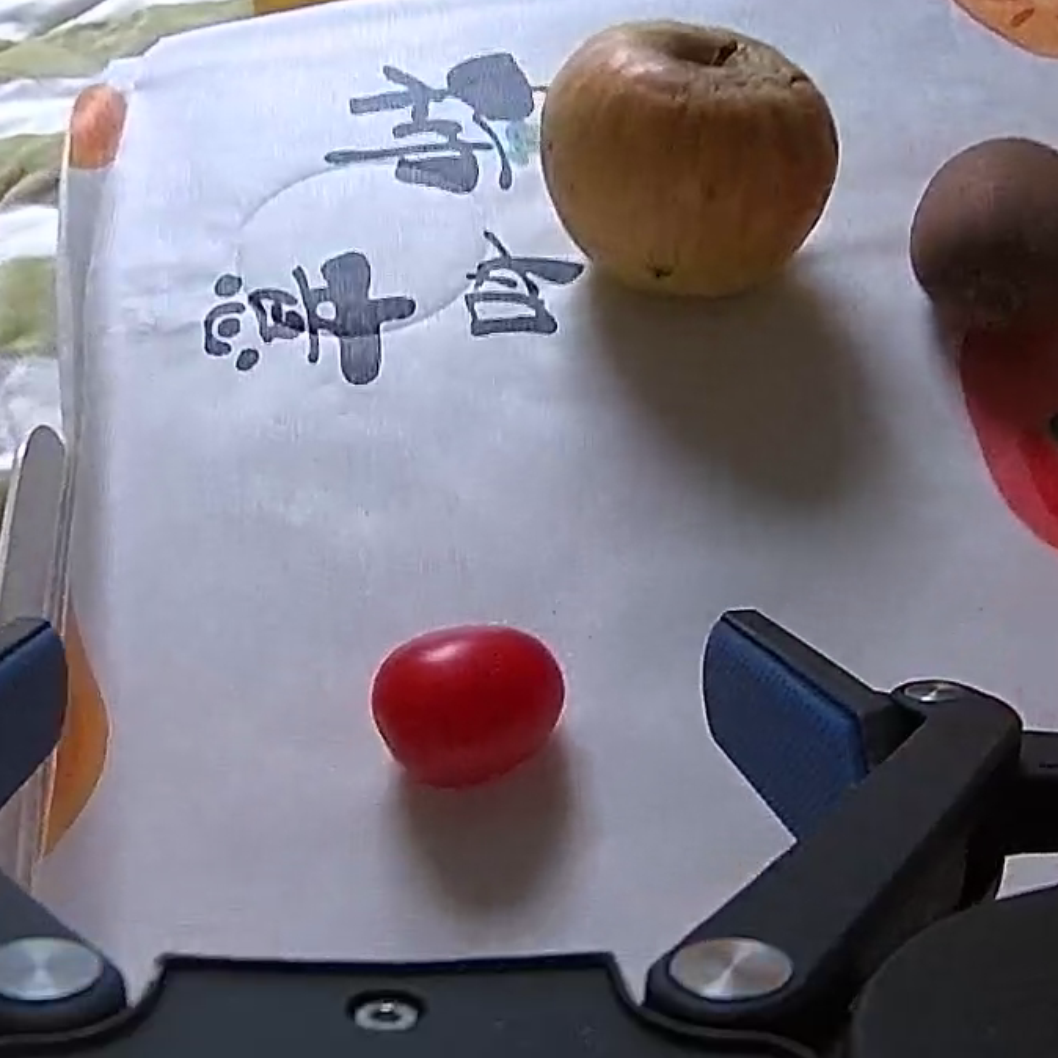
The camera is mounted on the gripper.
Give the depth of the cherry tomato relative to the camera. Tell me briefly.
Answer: About 20.6 cm from the camera.
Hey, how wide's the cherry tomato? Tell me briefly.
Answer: Somewhere near 3.6 cm.
